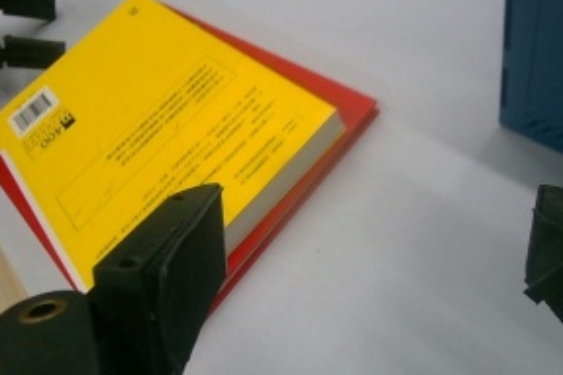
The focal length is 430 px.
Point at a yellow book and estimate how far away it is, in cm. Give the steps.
Location: (155, 114)
Endpoints: (49, 239), (252, 59)
Size in the image = √((252 - 49)² + (239 - 59)²) = 271 px
Physical size ≈ 14.5 cm
Depth = focal length · physical size / size in the image = 430 · 14.5 / 271 = 23.0 cm
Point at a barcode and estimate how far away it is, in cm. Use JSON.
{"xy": [36, 108], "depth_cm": 28.4}
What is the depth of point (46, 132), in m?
0.268
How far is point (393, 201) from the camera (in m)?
0.205
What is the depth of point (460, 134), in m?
0.212
